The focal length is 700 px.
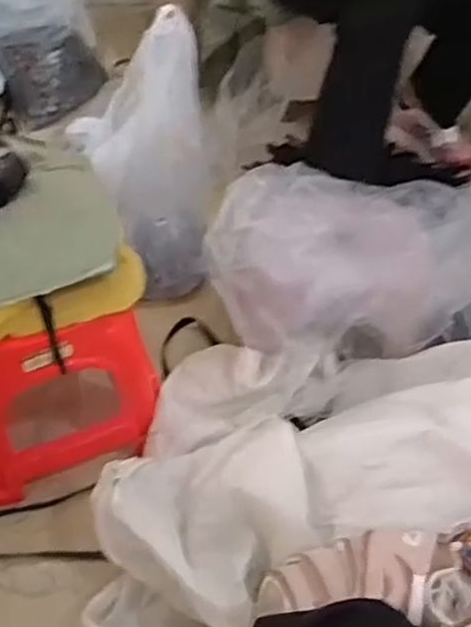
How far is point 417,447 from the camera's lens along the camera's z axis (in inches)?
30.03

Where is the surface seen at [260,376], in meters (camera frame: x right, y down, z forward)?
(0.035, 0.095, 1.027)

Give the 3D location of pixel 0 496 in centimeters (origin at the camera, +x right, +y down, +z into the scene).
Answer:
(-32.5, 25.2, 93.3)

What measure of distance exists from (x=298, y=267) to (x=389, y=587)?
495 mm

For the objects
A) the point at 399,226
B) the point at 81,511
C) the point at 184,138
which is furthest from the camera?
the point at 184,138

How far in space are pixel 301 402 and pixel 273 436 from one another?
0.24m

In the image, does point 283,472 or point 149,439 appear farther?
point 149,439

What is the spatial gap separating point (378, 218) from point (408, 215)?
0.06 meters

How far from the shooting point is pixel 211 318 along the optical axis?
1.19 m

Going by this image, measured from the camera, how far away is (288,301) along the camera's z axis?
1021 mm

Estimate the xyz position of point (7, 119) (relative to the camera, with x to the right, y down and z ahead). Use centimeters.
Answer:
(-48.2, -39.3, 157.8)

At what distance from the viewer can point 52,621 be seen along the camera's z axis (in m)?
0.81

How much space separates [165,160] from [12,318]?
0.49m

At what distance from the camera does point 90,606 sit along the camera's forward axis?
781 mm

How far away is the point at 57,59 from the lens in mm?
1559

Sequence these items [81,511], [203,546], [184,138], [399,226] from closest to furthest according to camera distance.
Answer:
[203,546] < [81,511] < [399,226] < [184,138]

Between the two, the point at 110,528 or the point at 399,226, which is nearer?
the point at 110,528

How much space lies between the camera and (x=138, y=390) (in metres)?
0.94

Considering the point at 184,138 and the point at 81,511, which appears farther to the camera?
the point at 184,138

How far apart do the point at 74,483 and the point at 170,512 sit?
263 millimetres

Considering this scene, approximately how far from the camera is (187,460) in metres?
0.84

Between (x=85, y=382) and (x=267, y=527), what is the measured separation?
15.40 inches

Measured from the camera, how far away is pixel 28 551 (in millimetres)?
900
